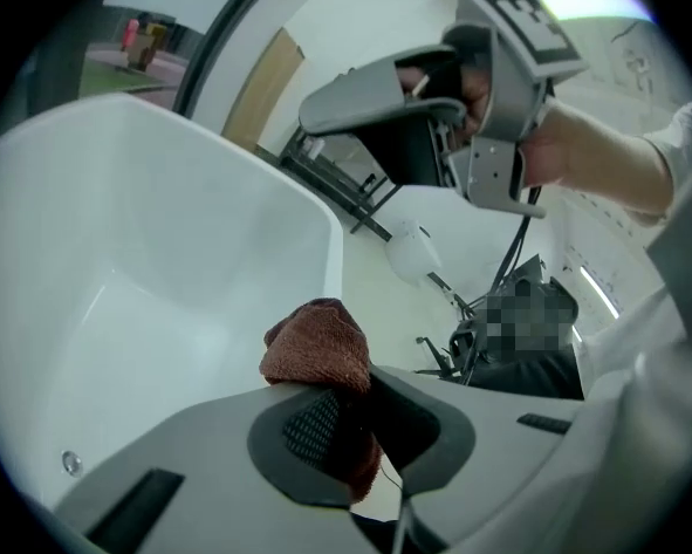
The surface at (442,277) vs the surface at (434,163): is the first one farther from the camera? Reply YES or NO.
YES.
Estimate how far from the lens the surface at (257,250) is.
16.6 inches.
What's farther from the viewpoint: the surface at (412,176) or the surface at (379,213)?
The surface at (379,213).
